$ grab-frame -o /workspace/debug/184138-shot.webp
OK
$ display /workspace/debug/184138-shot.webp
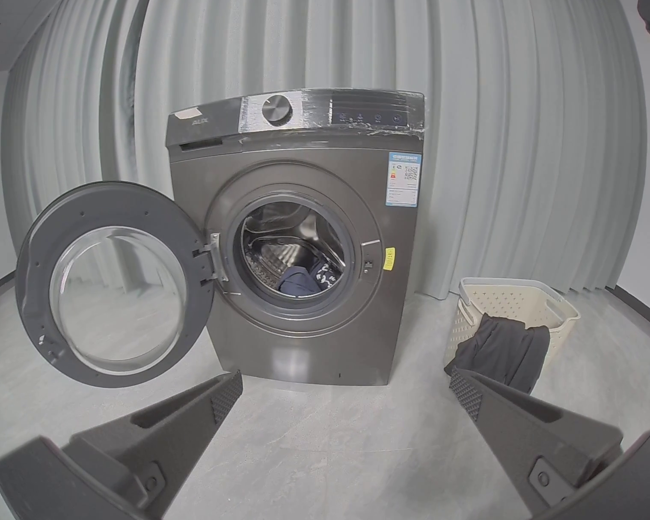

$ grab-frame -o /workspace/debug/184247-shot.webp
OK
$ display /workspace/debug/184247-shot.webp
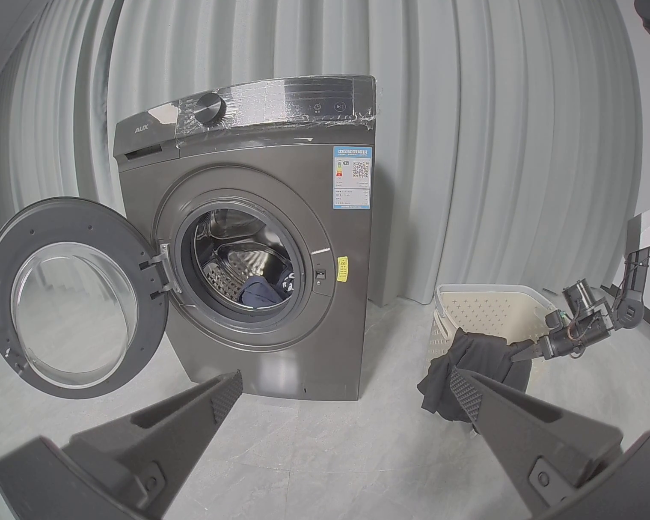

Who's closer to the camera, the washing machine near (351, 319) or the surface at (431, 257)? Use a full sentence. Of the two, the washing machine near (351, 319) and the surface at (431, 257), the one nearest the camera is the washing machine near (351, 319).
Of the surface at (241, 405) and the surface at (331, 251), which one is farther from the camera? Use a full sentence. Between the surface at (331, 251) and the surface at (241, 405), the one lying at greater depth is the surface at (241, 405).
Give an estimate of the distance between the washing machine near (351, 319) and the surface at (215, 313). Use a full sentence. From the washing machine near (351, 319) to the surface at (215, 313) it is 35.0 centimetres.
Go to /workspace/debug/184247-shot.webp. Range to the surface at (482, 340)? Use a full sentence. The picture puts the surface at (482, 340) at a depth of 38.6 centimetres.
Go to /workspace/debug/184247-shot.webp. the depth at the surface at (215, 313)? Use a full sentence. The distance from the camera to the surface at (215, 313) is 53.8 centimetres.
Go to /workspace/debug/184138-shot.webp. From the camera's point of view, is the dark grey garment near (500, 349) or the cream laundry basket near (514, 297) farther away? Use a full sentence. Looking at the cream laundry basket near (514, 297) and the dark grey garment near (500, 349), the one further back is the cream laundry basket.
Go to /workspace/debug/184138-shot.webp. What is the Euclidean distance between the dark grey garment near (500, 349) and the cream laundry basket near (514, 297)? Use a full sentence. The real-world distance between the dark grey garment near (500, 349) and the cream laundry basket near (514, 297) is approximately 36.0 centimetres.
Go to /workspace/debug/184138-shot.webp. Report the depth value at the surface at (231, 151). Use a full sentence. Along the camera's viewing axis, the surface at (231, 151) is 43.7 centimetres out.
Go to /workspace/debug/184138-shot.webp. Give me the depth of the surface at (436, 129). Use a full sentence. In camera coordinates, the surface at (436, 129) has a depth of 86.9 centimetres.
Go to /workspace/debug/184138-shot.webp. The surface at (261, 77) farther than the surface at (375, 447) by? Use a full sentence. The depth gap between the surface at (375, 447) and the farther surface at (261, 77) is 34.4 centimetres.
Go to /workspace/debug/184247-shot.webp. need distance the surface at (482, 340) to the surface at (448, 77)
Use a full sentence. The estimated distance from the surface at (448, 77) to the surface at (482, 340) is 100.0 centimetres.
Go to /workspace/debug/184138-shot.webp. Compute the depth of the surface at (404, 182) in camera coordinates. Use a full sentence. Seen from the camera, the surface at (404, 182) lies at a depth of 42.3 centimetres.
